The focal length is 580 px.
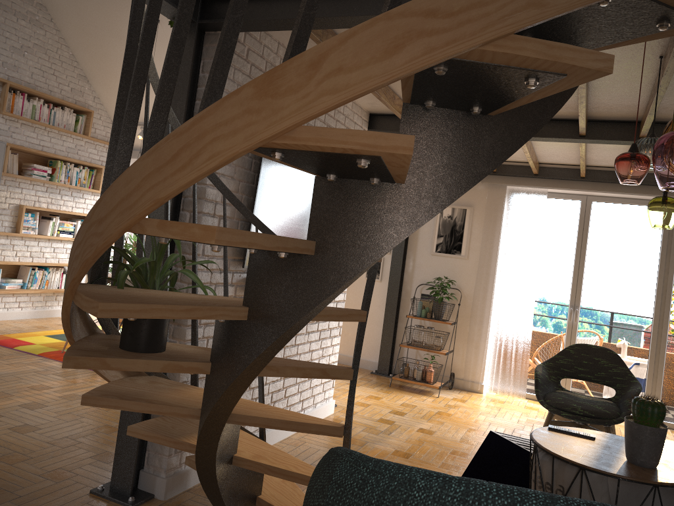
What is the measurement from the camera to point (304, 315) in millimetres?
1671

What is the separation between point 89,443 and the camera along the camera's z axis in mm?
3448

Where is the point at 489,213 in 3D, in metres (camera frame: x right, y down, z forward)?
(1.66, -0.16, 6.35)

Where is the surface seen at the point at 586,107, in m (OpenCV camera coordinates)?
(1.56, -0.76, 3.65)

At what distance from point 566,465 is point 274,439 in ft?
6.69

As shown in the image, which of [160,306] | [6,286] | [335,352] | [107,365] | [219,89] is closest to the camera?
[219,89]

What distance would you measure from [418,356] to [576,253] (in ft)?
6.71

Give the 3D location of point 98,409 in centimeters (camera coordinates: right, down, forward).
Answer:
(-167, 127, 409)

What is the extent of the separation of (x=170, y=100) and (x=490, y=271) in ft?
17.4

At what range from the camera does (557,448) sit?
97.8 inches

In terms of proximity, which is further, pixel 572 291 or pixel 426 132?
pixel 572 291

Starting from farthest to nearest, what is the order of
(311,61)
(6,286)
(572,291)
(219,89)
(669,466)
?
(6,286), (572,291), (669,466), (219,89), (311,61)

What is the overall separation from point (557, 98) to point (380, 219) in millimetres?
670

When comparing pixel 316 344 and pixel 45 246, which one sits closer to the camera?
pixel 316 344

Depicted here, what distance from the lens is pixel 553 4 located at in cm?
116

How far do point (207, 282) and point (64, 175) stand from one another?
5402 millimetres

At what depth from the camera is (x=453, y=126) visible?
1629mm

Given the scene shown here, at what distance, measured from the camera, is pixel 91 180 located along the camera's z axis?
7910 mm

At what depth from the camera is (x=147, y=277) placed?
211 centimetres

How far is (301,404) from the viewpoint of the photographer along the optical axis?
4247 mm

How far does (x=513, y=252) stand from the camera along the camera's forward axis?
6220 mm

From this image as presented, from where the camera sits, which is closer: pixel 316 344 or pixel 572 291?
pixel 316 344

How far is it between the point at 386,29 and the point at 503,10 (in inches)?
9.1
